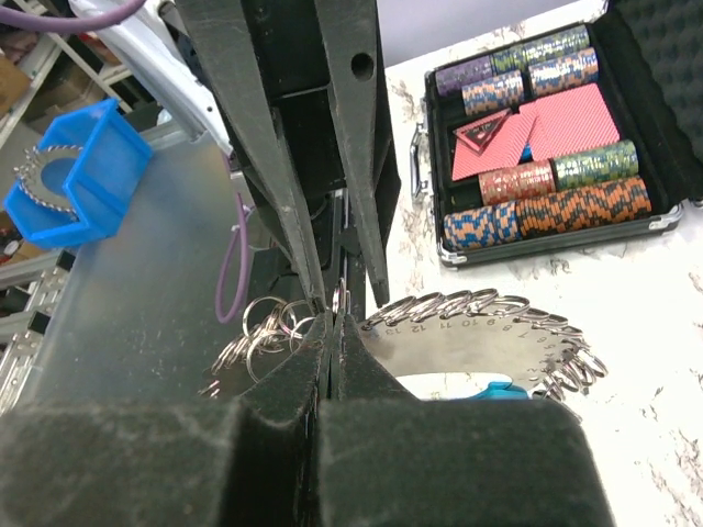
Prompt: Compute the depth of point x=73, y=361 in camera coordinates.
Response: 24.1 inches.

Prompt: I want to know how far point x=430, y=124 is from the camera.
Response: 20.3 inches.

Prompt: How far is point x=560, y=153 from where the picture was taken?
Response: 17.1 inches.

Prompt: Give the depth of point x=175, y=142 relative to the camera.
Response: 31.9 inches.

